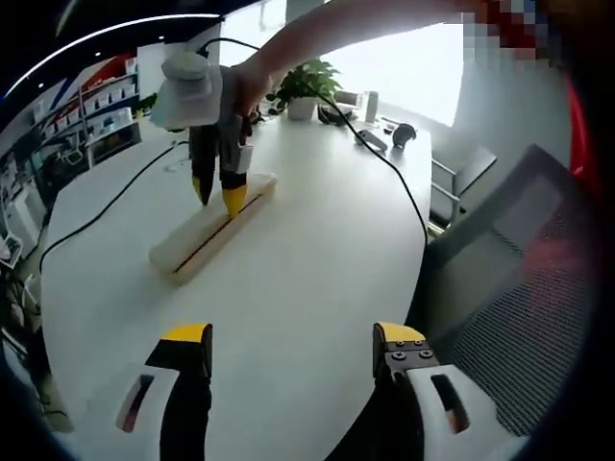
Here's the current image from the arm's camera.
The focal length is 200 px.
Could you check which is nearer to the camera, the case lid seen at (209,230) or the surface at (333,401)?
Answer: Pretty sure it's the surface at (333,401).
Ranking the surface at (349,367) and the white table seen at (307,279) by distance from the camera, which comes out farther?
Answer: That would be the white table seen at (307,279).
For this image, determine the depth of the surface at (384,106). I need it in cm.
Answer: About 198.5 cm from the camera.
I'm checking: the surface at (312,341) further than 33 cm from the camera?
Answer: no
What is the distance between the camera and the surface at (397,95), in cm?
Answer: Estimated at 181.1 cm.
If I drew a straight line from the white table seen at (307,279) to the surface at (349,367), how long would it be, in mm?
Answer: Roughly 113 mm.
